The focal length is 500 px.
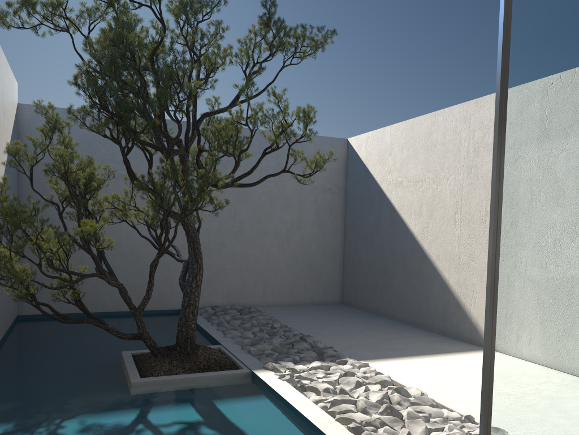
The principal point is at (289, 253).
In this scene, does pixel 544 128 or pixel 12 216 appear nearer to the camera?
pixel 544 128

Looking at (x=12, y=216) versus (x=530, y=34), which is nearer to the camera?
(x=530, y=34)

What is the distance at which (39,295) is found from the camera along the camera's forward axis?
21.9 feet

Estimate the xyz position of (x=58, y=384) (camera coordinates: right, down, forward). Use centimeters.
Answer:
(-184, 104, 399)

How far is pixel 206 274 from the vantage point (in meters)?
7.54

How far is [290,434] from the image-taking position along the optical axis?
3143mm

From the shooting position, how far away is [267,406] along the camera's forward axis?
11.9 ft

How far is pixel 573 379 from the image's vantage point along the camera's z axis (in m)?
2.24

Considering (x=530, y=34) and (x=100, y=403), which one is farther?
(x=100, y=403)

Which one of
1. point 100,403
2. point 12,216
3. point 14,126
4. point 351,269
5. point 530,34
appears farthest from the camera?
point 351,269

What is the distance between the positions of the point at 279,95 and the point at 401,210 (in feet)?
11.8

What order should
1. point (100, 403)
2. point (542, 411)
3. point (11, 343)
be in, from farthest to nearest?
point (11, 343) → point (100, 403) → point (542, 411)

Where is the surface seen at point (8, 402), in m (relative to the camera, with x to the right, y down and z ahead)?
(-2.00, 1.06, 3.56)

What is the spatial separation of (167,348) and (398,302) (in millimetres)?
3546

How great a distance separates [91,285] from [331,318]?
336 centimetres

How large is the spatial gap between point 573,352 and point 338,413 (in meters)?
1.59

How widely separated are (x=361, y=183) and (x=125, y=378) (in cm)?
497

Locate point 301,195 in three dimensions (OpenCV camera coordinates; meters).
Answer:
(0.19, -0.94, 8.06)

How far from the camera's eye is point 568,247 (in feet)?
7.15

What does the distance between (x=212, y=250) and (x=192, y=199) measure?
12.2ft

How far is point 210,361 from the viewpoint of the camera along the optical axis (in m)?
4.45

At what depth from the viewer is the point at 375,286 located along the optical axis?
750cm

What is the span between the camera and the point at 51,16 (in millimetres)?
3526
